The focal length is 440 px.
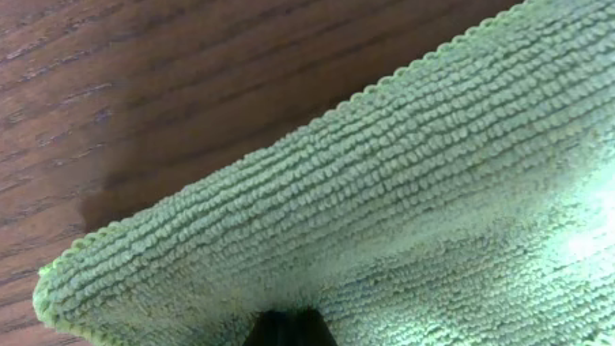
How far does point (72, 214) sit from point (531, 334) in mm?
99

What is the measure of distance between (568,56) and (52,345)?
121 mm

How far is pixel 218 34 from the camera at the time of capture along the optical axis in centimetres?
8.6

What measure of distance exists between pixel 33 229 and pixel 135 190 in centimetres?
2.6

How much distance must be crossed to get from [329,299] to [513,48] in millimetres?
57

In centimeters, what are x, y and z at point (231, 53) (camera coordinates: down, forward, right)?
(-2.4, 8.7, -1.5)

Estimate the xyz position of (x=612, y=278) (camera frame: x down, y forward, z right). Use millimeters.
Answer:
(20, 87, 59)

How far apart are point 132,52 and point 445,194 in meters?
0.066

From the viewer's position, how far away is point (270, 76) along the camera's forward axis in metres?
0.088

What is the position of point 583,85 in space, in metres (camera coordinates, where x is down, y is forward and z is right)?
(-0.014, 0.074, 0.045)

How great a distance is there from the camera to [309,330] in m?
0.081

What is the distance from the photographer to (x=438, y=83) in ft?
0.252

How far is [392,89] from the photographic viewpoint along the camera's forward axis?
0.079 meters

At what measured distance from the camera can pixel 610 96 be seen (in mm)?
74

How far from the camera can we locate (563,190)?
7.9 centimetres

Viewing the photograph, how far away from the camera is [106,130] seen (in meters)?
0.091

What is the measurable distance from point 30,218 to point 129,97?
36 mm

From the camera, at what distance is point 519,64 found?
0.075 m
